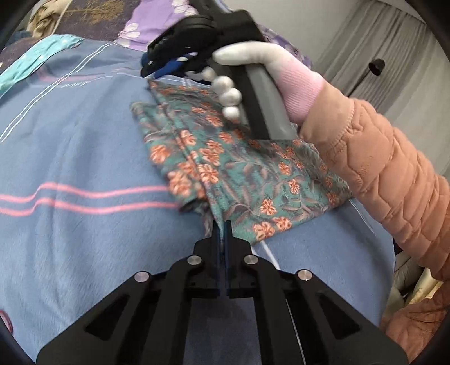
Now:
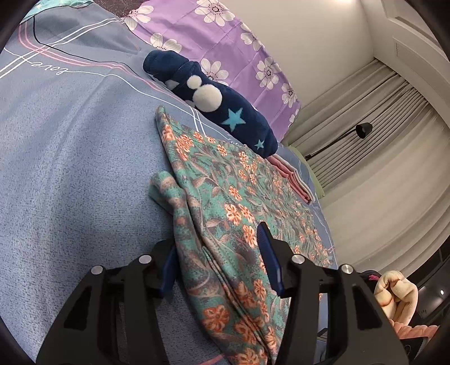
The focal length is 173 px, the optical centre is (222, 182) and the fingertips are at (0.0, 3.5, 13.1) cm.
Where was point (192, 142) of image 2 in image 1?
[176, 91]
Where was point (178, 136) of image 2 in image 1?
[163, 88]
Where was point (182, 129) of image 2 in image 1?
[168, 86]
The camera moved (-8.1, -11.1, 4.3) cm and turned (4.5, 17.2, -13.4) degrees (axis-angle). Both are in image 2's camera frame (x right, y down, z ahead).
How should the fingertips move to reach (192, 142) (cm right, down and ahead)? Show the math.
In image 1: (176, 91)
Lens distortion: too large to triangulate
Estimated depth ≈ 18.2 cm
Right of the camera ≈ -3.3 cm
Down from the camera ≈ -4.3 cm
From the fingertips = (right, down, depth) - fingertips = (-3.3, -4.3, 18.2) - (0.0, 3.5, 13.1) = (-3.3, -7.8, 5.1) cm
Between the fingers? no
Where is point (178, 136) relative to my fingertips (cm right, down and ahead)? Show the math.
In image 1: (163, 88)
Lens distortion: too large to triangulate
Estimated depth ≈ 16.8 cm
Right of the camera ≈ -4.6 cm
Down from the camera ≈ -4.7 cm
From the fingertips = (right, down, depth) - fingertips = (-4.6, -4.7, 16.8) - (0.0, 3.5, 13.1) = (-4.6, -8.2, 3.7) cm
Between the fingers? no
